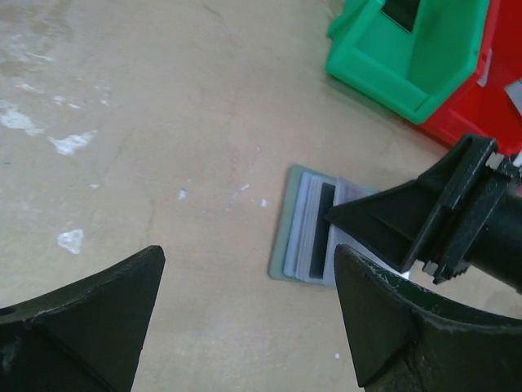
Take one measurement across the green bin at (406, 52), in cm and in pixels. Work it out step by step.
Physical size ≈ 13.7 cm
Opposite edges: (326, 62), (477, 62)
Apparent size = 477 − 326 = 151 px
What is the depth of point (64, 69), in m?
0.230
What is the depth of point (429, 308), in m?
0.076
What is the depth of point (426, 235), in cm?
20.4
